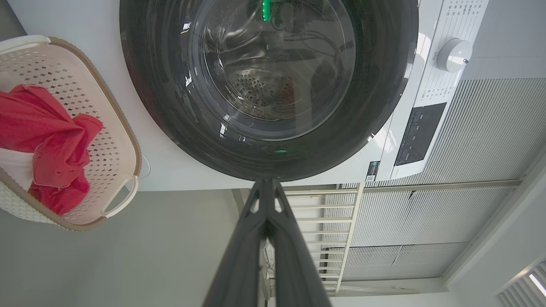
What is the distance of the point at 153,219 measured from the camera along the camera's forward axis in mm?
733

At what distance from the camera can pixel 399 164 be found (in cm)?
51.5

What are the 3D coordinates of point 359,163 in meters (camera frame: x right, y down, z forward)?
(0.208, 0.035, 0.499)

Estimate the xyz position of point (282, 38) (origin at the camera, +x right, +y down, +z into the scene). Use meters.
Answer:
(0.018, -0.208, 0.388)

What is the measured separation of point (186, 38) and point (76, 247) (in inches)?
20.10

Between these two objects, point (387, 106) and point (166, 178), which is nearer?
point (387, 106)

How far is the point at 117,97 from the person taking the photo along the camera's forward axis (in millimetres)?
409

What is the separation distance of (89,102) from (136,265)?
0.519 m

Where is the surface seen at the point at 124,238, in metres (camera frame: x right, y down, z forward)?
(-0.429, 0.260, 0.592)

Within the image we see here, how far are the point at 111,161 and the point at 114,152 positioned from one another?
0.020 meters

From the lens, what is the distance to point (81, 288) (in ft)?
1.470

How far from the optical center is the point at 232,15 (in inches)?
14.61

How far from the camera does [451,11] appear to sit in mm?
326

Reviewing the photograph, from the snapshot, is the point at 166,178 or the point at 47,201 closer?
the point at 47,201

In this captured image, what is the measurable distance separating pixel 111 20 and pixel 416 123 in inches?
24.16

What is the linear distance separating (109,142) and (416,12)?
2.005ft

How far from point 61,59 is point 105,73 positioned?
6.5 cm

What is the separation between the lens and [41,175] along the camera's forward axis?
271 millimetres

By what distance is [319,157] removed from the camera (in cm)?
43.9

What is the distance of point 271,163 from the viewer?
1.500ft
